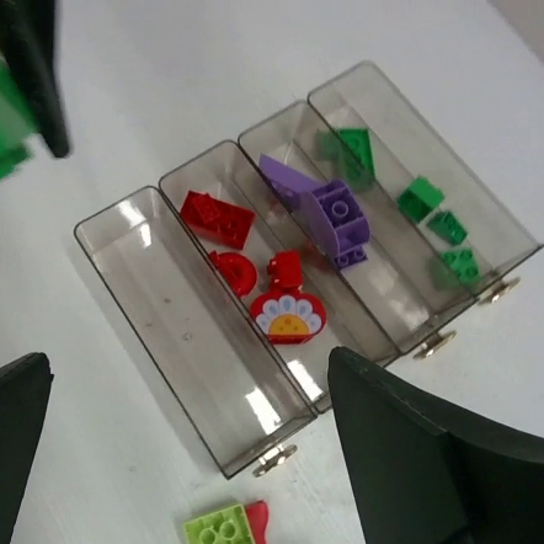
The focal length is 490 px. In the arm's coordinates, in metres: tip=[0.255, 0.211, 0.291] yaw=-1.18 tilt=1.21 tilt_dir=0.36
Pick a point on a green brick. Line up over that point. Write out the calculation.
Green brick: pixel (218, 534)
Going straight down, the gripper lands at: (177, 430)
Offset right in the picture ≈ 0.031 m
Offset up in the picture ≈ -0.079 m
Picture right, in the arm's axes = (cos(yaw), sin(yaw)) = (cos(-1.18), sin(-1.18)) = (0.381, -0.925)
Picture up, in the arm's axes = (-sin(yaw), cos(yaw)) = (0.925, 0.381)
Move = offset right * picture right + offset up * picture up = 0.031 * (0.381, -0.925) + (-0.079) * (0.925, 0.381) = (-0.061, -0.059) m
New position = tip + move = (0.255, 0.211) + (-0.061, -0.059) = (0.194, 0.152) m
Length of the move = sqrt((-0.061)^2 + (-0.059)^2) = 0.085 m
Lined up before the move (within 0.02 m)? 0.085 >= 0.02, so no
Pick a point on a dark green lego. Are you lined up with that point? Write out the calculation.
Dark green lego: pixel (420, 197)
Going straight down, the gripper lands at: (177, 430)
Offset right in the picture ≈ 0.219 m
Offset up in the picture ≈ 0.202 m
Picture right, in the arm's axes = (cos(yaw), sin(yaw)) = (cos(-1.18), sin(-1.18)) = (0.381, -0.925)
Picture up, in the arm's axes = (-sin(yaw), cos(yaw)) = (0.925, 0.381)
Move = offset right * picture right + offset up * picture up = 0.219 * (0.381, -0.925) + 0.202 * (0.925, 0.381) = (0.270, -0.126) m
New position = tip + move = (0.255, 0.211) + (0.270, -0.126) = (0.525, 0.085) m
Length of the move = sqrt(0.270^2 + (-0.126)^2) = 0.298 m
Lined up (within 0.02 m)? 0.298 >= 0.02, so no
